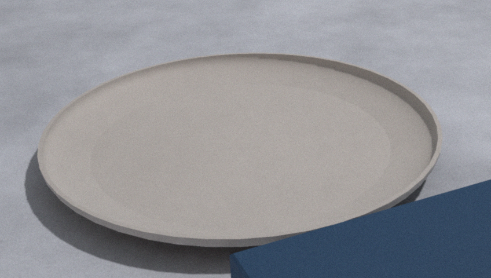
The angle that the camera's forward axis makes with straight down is 62°.
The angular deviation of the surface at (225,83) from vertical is 81°.
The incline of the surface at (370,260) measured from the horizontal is 0°.
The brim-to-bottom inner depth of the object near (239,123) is 9mm.
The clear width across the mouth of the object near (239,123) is 152mm.
